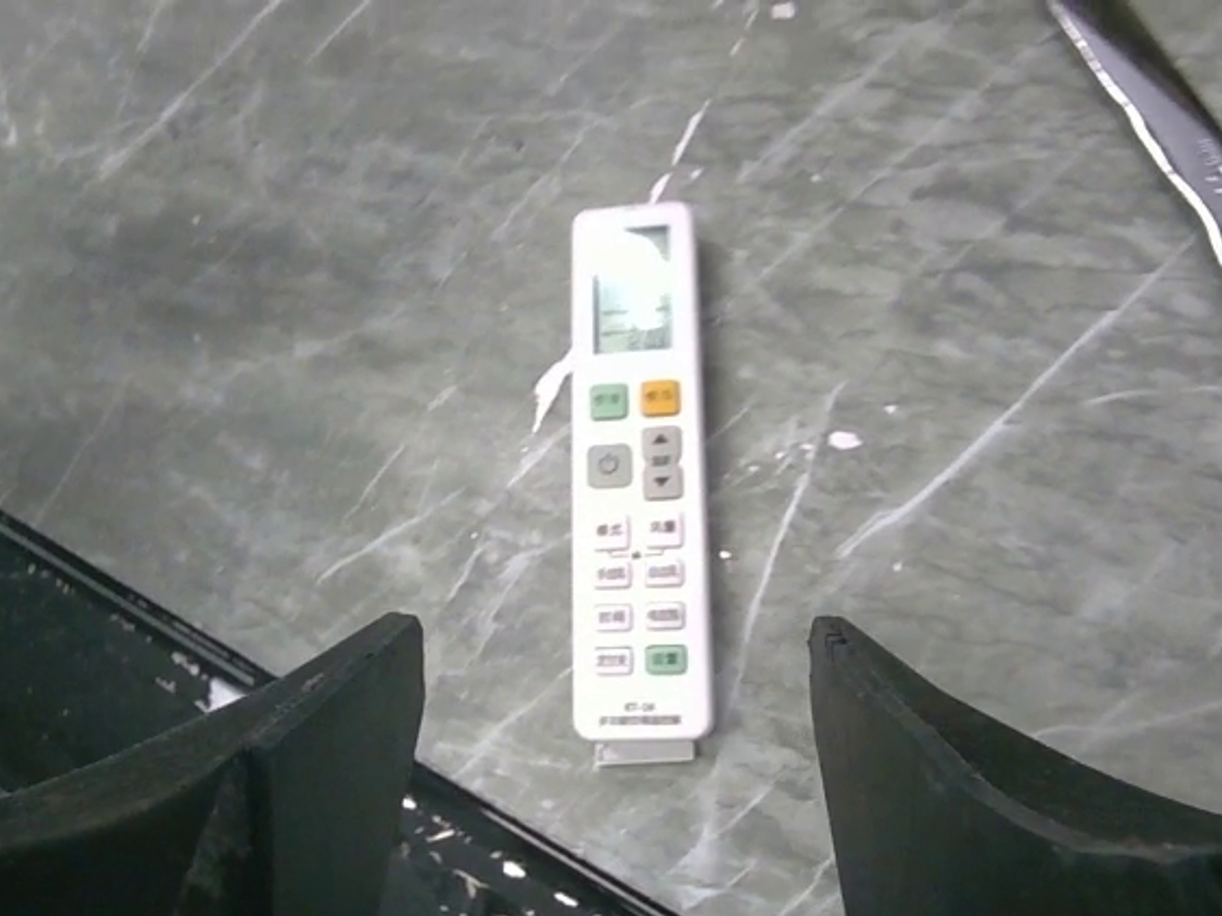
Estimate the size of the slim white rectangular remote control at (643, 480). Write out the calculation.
Physical size ≈ 15.5 cm
Edge pixels: (643, 207), (643, 762)
Apparent size = 762 − 207 = 555 px
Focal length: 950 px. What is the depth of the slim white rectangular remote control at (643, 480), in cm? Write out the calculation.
Depth = focal length × physical size / apparent size = 950 × 15.5 / 555 = 26.5 cm
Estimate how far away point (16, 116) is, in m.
0.35
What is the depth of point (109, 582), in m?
0.30
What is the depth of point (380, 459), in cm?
29.0
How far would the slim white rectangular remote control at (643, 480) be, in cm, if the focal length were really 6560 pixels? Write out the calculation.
Depth = focal length × physical size / apparent size = 6560 × 15.5 / 555 = 183.2 cm
